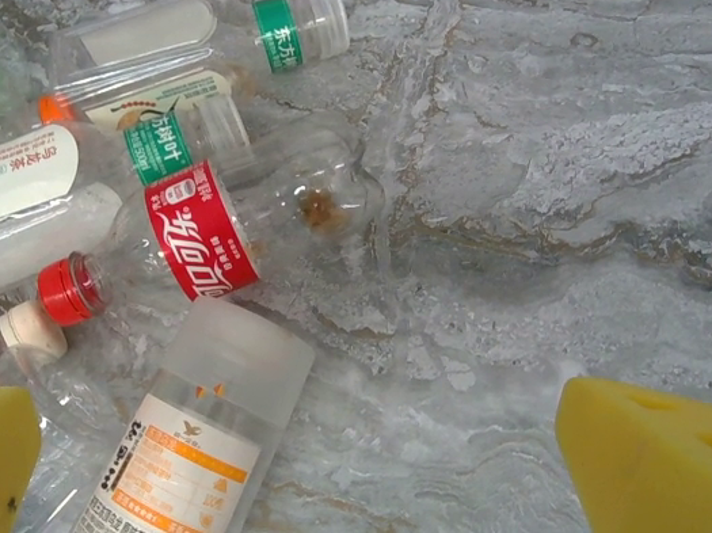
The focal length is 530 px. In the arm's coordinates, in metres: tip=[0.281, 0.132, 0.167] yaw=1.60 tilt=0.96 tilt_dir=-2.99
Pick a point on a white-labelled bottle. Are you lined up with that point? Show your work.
White-labelled bottle: at (189, 464)
Spot straight below the gripper: (359, 461)
Offset right in the image ≈ -0.055 m
Offset up in the image ≈ -0.003 m
Image right, in the arm's axes = (cos(yaw), sin(yaw)) = (cos(1.60), sin(1.60)) = (-0.029, 1.000)
Image up, in the arm's axes = (-sin(yaw), cos(yaw)) = (-1.000, -0.029)
Move = offset right * image right + offset up * image up = -0.055 * (-0.029, 1.000) + (-0.003) * (-1.000, -0.029) = (0.005, -0.055) m
Target = tip + move = (0.281, 0.132) + (0.005, -0.055) = (0.286, 0.077) m
Distance to move = sqrt(0.005^2 + (-0.055)^2) = 0.055 m
Lined up (within 0.02 m)? 0.055 >= 0.02, so no
